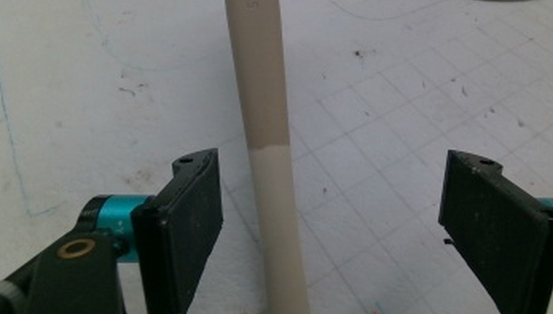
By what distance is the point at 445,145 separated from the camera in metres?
0.153

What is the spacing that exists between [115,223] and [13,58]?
17.0 centimetres

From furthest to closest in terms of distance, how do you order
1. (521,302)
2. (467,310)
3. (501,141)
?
(501,141), (467,310), (521,302)

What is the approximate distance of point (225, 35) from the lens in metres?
0.200

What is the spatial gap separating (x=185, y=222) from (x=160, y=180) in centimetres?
7.6

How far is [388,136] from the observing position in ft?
0.515

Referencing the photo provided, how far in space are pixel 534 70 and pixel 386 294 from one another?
0.505ft

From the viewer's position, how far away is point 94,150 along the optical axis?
15.6cm

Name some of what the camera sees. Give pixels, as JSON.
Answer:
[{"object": "spatula handle", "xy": [268, 133]}]

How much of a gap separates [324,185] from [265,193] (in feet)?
0.086

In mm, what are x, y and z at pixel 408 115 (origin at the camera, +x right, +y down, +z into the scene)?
(64, -20, 164)

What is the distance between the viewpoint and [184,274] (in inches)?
2.93

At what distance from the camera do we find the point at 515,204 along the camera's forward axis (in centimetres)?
6.9

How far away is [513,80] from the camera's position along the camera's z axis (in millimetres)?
176

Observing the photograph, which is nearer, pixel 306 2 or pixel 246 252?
pixel 246 252

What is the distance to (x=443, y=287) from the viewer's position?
11.9 cm

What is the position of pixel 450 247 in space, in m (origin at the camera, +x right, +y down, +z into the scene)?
(0.066, 0.034, 0.127)

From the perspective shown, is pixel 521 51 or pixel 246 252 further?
pixel 521 51
